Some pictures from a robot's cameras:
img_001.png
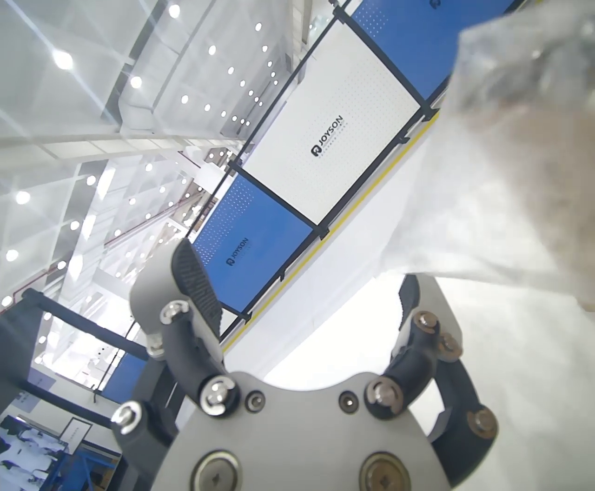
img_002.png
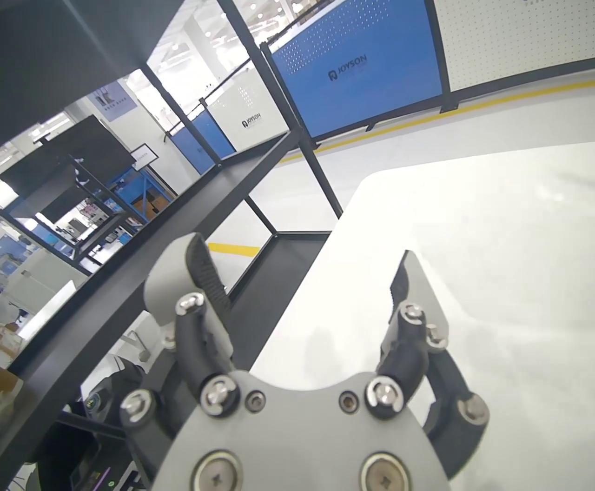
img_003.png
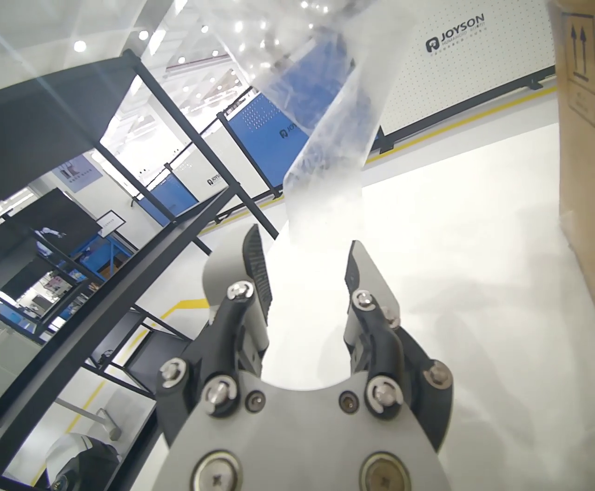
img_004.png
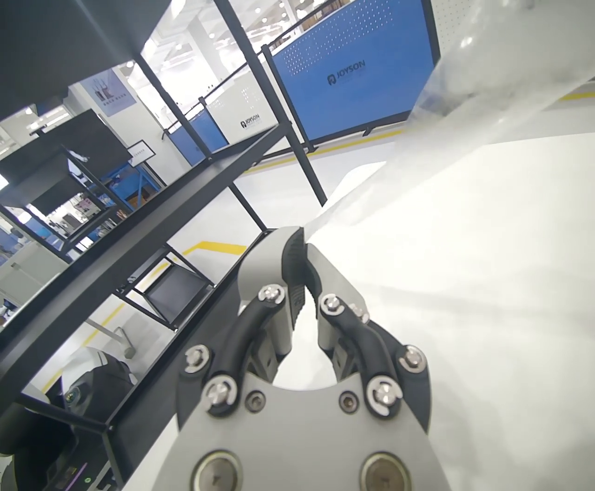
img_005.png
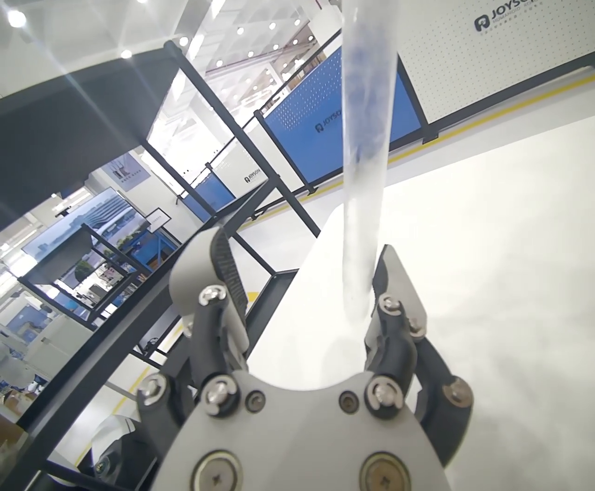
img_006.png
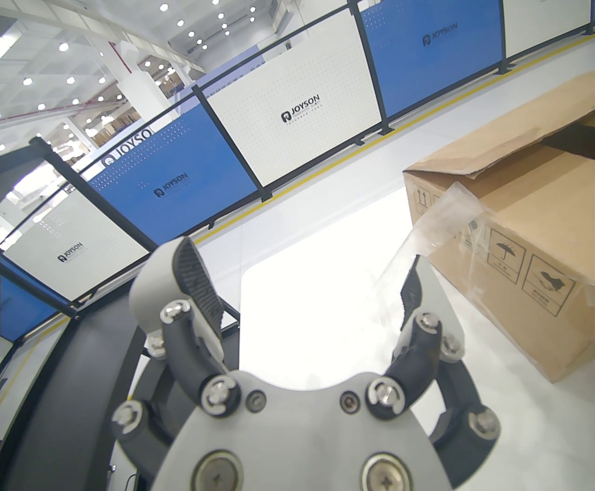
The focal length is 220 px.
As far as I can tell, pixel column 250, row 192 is 7.7 feet from the camera.
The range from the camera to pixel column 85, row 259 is 7.7 feet.
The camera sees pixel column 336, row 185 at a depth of 6.3 feet.
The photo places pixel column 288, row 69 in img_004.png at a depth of 7.0 feet.
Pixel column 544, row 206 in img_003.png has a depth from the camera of 0.6 feet.
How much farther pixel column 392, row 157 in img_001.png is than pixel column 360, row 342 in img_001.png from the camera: 5.7 feet.
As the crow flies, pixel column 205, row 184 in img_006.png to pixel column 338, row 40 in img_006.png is 5.7 feet.
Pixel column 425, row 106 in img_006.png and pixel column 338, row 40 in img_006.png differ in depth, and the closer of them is pixel column 338, row 40 in img_006.png.
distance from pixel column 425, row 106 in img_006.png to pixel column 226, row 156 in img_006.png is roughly 7.0 feet
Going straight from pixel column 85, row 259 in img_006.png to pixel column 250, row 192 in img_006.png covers 6.7 feet.
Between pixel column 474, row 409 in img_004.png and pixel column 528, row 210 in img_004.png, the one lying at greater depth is pixel column 528, row 210 in img_004.png.
